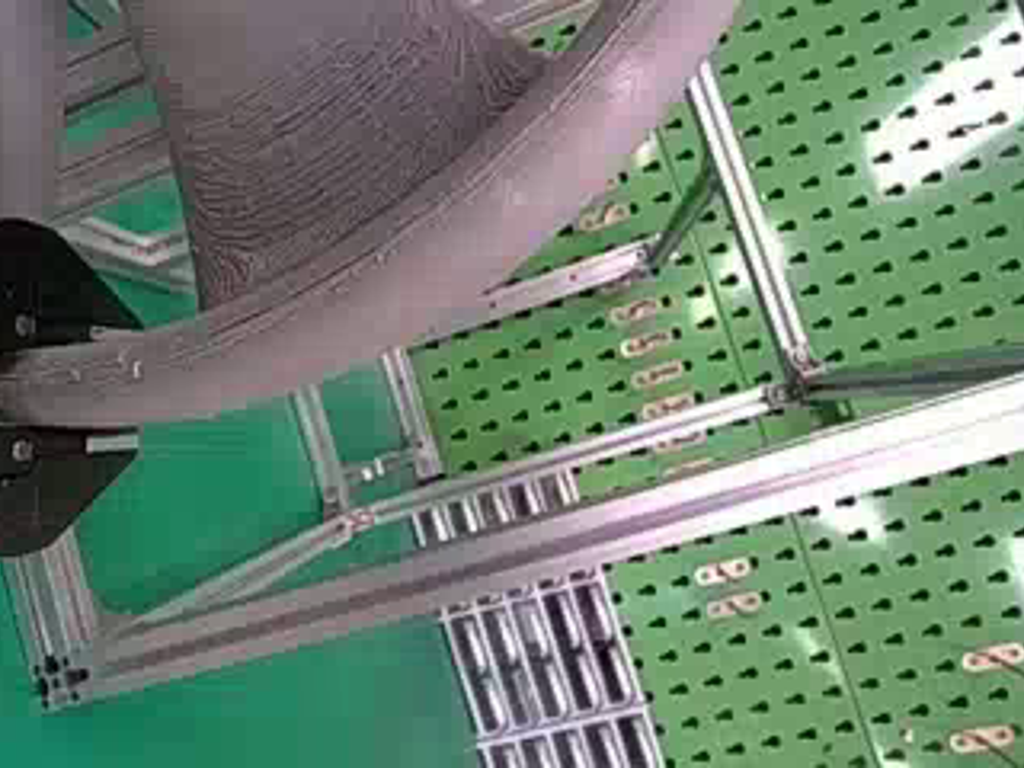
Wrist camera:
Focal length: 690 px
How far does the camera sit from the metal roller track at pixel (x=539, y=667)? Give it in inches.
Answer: approximately 35.2 in
